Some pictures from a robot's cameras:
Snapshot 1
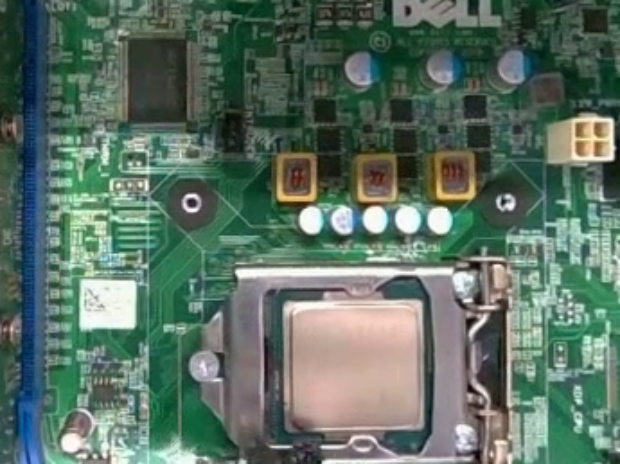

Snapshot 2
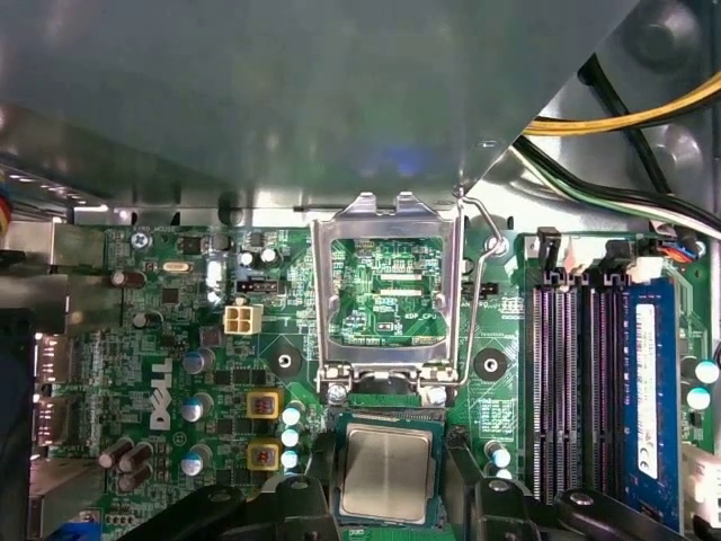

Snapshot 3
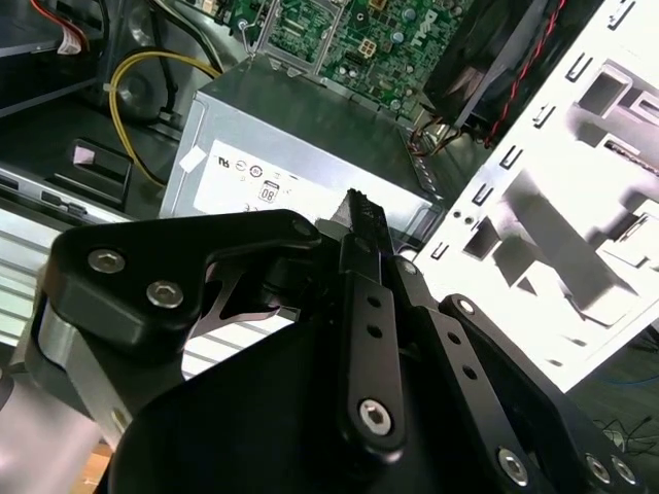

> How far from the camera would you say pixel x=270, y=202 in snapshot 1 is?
16.8 centimetres
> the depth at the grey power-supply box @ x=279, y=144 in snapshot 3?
20.6 centimetres
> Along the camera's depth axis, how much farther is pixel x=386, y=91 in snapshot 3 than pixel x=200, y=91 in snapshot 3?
13.0 centimetres
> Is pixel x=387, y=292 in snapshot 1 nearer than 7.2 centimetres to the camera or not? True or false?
false
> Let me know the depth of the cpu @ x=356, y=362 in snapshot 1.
16.7 centimetres
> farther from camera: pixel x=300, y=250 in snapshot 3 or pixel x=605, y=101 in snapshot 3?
pixel x=605, y=101 in snapshot 3
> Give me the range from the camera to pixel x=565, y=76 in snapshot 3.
17.0 centimetres
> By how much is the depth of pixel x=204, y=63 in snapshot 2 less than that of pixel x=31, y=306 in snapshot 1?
8.4 centimetres
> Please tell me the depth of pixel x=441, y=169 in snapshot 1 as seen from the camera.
16.7 centimetres
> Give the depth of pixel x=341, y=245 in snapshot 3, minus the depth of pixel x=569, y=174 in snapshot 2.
-2.9 centimetres
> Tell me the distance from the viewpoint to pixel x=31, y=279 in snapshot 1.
15.1 centimetres
